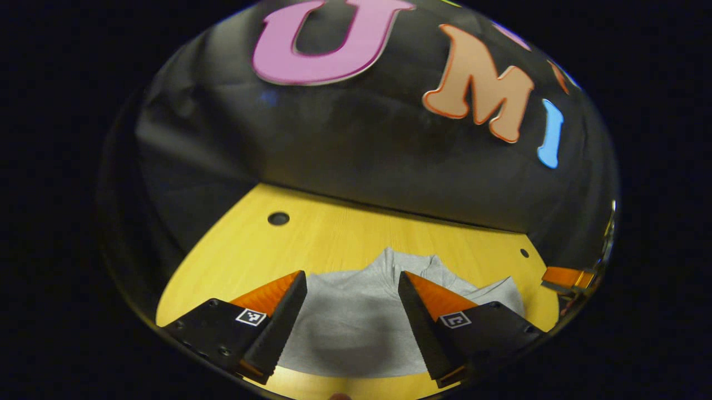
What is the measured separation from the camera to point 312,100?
24.6 cm

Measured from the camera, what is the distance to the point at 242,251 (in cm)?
28.0

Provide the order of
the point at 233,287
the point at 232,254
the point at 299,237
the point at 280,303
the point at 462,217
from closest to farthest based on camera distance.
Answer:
the point at 280,303, the point at 233,287, the point at 232,254, the point at 299,237, the point at 462,217

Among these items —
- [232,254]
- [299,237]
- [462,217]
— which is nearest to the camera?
[232,254]

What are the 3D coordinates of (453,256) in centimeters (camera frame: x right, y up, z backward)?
(24.0, -15.0, -37.5)

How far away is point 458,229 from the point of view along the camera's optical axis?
463mm

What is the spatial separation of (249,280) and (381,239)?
0.29 m

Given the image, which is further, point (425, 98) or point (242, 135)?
point (242, 135)

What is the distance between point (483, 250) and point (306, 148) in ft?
1.80

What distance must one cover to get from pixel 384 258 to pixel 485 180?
0.31 m

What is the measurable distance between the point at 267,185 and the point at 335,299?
1.299 feet

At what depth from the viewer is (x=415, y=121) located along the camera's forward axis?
0.26 metres

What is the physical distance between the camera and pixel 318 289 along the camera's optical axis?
0.26m

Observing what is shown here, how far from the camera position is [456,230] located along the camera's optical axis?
18.09 inches

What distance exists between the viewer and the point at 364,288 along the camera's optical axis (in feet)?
0.91

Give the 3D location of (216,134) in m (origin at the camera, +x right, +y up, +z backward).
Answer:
(-0.312, 0.174, -0.275)

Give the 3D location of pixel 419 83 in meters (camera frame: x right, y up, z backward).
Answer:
(0.101, 0.218, -0.210)

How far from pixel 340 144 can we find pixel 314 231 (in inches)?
8.30

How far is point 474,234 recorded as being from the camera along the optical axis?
0.46 meters

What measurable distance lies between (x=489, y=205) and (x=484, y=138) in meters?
0.23

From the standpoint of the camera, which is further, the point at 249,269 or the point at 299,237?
the point at 299,237

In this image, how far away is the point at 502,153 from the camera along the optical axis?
0.28 m

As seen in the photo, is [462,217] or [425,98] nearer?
[425,98]
